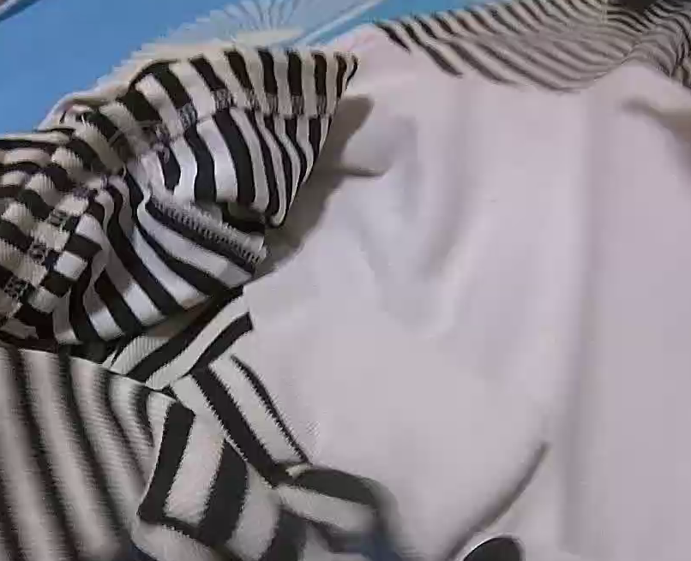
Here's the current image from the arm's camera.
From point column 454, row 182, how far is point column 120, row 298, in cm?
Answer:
15.1
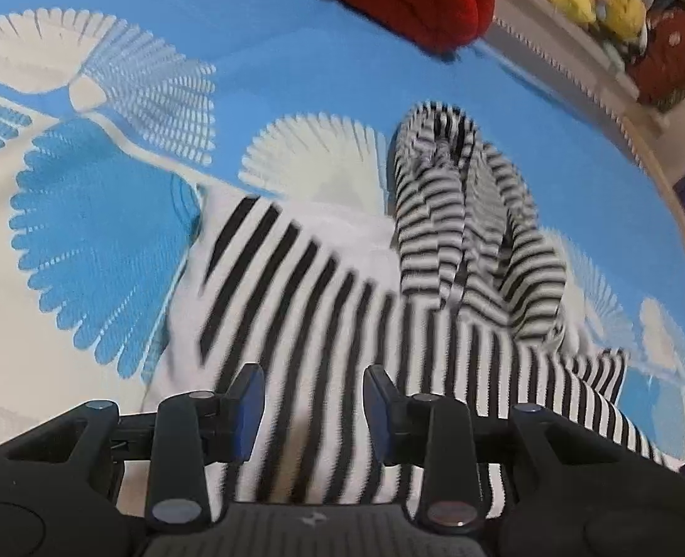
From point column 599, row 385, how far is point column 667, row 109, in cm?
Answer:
134.9
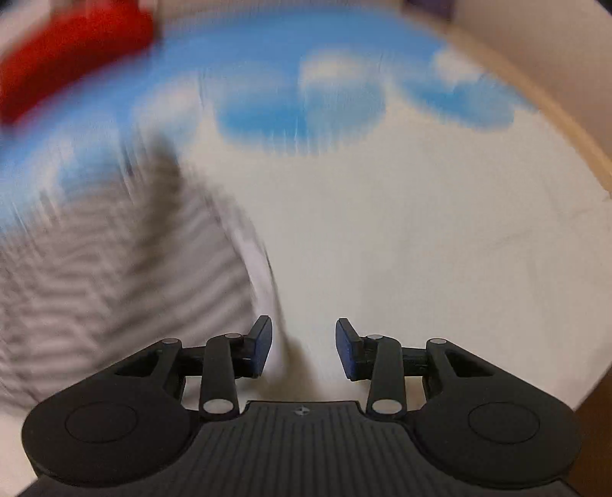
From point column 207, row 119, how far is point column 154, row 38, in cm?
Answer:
55.4
